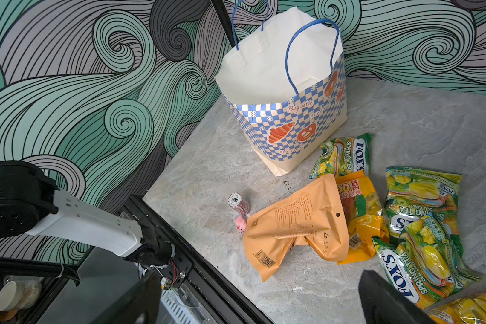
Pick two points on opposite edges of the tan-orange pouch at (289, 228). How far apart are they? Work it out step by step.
Physical size ≈ 23.3 cm
Edge pixels: (243, 242), (343, 214)
Size in the image = √((343 − 243)² + (242 − 214)²) = 104 px
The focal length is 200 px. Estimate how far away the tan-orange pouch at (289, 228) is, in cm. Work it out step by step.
Distance from the camera = focal length × physical size ÷ size in the image = 200 × 23.3 ÷ 104 = 44.8 cm
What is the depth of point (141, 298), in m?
0.080
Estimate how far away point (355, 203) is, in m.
0.433
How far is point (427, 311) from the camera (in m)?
0.358
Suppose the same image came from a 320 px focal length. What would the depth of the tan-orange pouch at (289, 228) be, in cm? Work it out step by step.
Distance from the camera = focal length × physical size ÷ size in the image = 320 × 23.3 ÷ 104 = 71.7 cm
